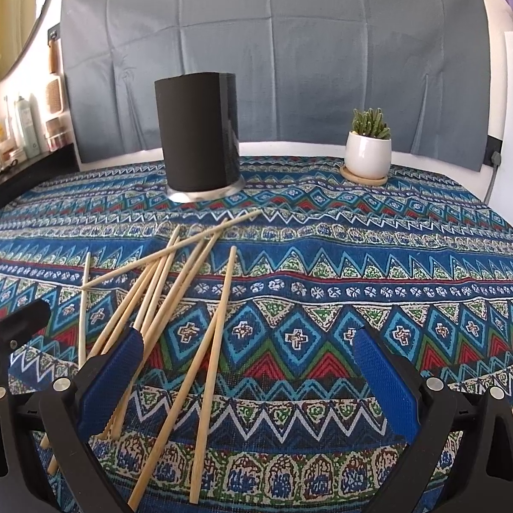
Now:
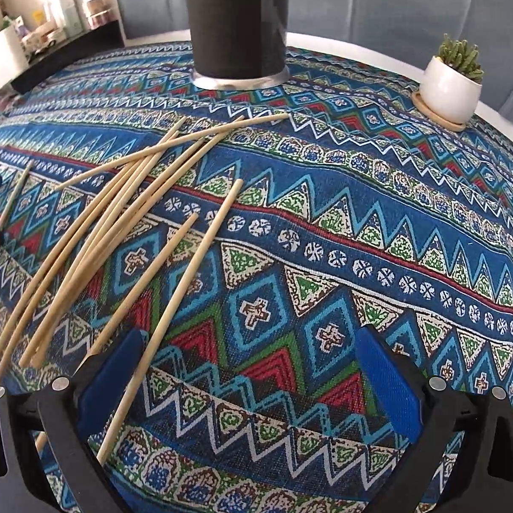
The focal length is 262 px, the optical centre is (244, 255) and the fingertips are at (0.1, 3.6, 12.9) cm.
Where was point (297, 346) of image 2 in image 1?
[335, 348]
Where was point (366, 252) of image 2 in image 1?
[351, 282]
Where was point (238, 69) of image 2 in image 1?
[209, 182]
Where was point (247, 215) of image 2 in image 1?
[263, 280]
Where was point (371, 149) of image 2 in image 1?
[327, 218]
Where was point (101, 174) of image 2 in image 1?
[122, 274]
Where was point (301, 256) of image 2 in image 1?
[310, 297]
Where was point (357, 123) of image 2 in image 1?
[310, 204]
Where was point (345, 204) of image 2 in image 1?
[324, 258]
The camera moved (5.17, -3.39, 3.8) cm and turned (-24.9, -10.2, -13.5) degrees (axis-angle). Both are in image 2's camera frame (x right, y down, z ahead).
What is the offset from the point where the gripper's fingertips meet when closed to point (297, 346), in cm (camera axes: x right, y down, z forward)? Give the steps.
Same point in image 1: (335, 348)
Lens distortion: too large to triangulate
Estimated depth ≈ 11.2 cm
Right of the camera ≈ 2.4 cm
Down from the camera ≈ 4.1 cm
Offset = (right, down, depth) − fingertips = (2.4, 4.1, 11.2) − (0.1, 3.6, 12.9) = (2.3, 0.5, -1.7) cm
Between the fingers? maybe
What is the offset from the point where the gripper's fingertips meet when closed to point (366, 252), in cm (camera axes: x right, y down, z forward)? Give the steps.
Same point in image 1: (351, 282)
Lens distortion: too large to triangulate
Estimated depth ≈ 13.5 cm
Right of the camera ≈ 6.8 cm
Down from the camera ≈ -0.2 cm
Offset = (right, down, depth) − fingertips = (6.8, -0.2, 13.5) − (0.1, 3.6, 12.9) = (6.7, -3.8, 0.6) cm
Between the fingers? no
